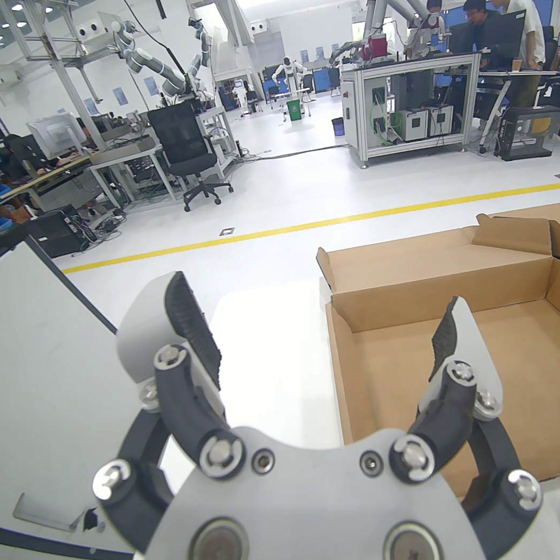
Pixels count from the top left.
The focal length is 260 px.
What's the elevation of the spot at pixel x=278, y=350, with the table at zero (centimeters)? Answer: The spot at pixel x=278, y=350 is 0.0 cm above the table.
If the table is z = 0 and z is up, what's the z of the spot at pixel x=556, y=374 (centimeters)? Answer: Relative to the table, the height of the spot at pixel x=556, y=374 is 1.9 cm.
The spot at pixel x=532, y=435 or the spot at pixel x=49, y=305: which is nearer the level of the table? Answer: The one that's lower is the spot at pixel x=532, y=435.
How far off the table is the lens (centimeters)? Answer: The camera is 31.7 cm above the table.
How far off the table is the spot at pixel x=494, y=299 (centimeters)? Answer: The spot at pixel x=494, y=299 is 2.9 cm above the table.
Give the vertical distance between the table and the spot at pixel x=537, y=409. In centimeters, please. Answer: The spot at pixel x=537, y=409 is 1.9 cm above the table.
